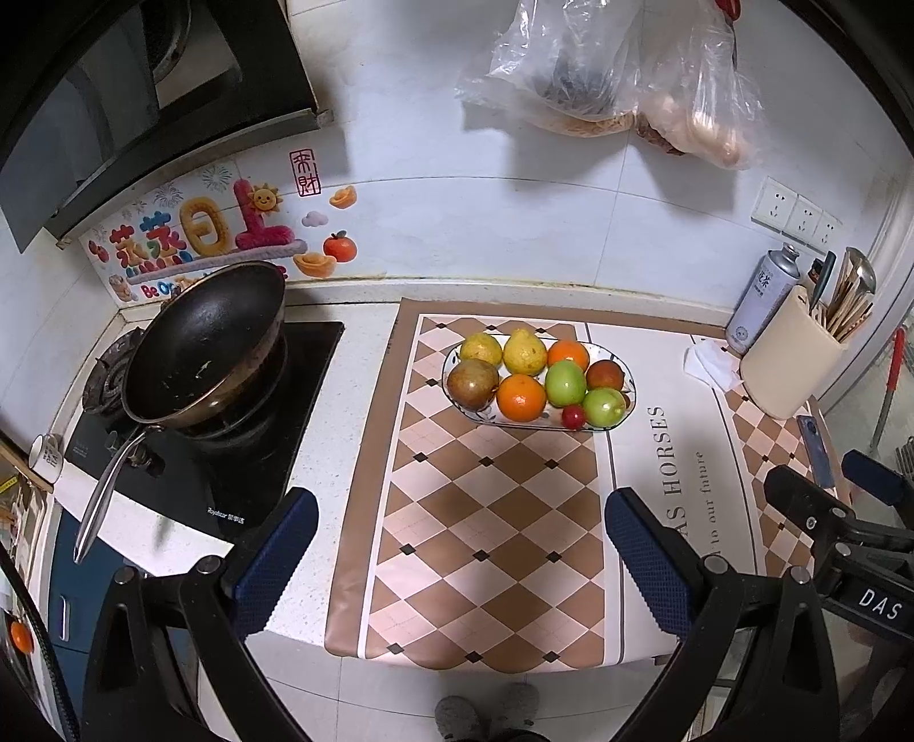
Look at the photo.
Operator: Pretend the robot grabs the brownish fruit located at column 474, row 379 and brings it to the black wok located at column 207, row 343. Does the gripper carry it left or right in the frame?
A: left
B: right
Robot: A
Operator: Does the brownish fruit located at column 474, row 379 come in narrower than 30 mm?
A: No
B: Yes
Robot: A
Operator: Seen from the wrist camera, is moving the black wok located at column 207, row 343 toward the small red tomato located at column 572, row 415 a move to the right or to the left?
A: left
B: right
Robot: B
